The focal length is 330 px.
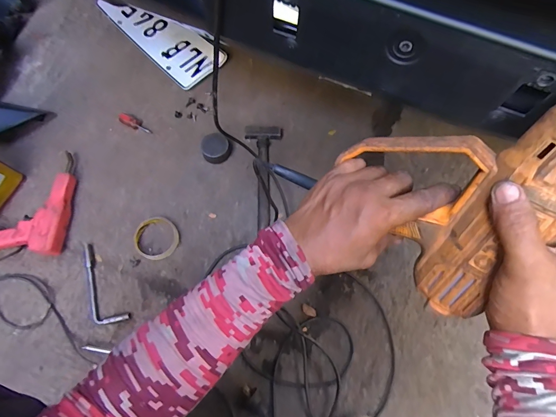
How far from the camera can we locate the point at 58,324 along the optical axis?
64.6 centimetres

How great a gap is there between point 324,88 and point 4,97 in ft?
2.616

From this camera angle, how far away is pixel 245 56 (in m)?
0.817

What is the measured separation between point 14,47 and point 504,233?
3.853ft

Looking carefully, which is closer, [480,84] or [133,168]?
[480,84]

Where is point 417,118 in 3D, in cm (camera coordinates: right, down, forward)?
(33.2, -21.4, 79.0)

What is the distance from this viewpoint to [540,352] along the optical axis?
0.734ft

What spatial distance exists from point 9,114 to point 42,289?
419 mm

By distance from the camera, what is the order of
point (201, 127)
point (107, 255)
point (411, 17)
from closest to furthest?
point (411, 17)
point (107, 255)
point (201, 127)

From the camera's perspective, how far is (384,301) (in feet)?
2.159

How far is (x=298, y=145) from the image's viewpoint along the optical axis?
0.753 meters

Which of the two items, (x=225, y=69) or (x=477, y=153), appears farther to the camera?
(x=225, y=69)

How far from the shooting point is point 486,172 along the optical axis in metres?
0.254

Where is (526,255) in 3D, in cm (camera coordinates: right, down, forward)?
(16.6, 3.1, 22.1)

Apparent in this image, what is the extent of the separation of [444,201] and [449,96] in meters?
0.096

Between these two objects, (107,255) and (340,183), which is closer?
(340,183)

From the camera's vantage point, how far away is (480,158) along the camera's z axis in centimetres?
25.4

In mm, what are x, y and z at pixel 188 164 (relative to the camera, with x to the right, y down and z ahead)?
(-199, -98, 739)

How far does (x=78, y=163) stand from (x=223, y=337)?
66.9 centimetres

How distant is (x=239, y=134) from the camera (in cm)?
74.2

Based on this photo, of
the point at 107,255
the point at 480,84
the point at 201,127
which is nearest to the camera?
the point at 480,84

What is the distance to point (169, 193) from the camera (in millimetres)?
718

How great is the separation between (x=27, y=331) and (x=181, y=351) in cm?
57.1
